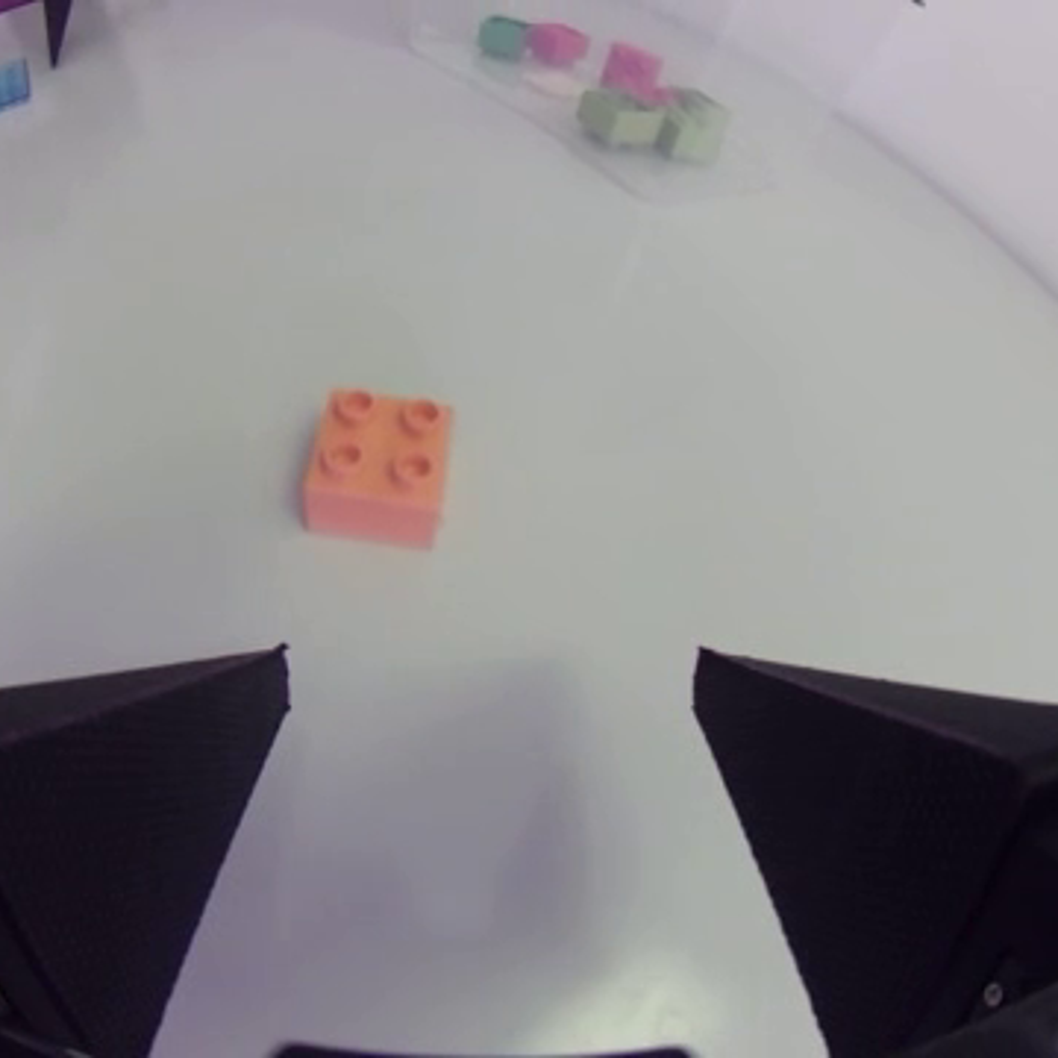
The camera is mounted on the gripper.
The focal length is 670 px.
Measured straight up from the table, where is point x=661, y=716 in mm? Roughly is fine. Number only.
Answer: 0
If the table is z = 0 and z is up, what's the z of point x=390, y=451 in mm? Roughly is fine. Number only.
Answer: 20
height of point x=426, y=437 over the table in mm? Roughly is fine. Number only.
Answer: 21
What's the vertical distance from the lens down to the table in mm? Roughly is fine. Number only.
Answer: 142
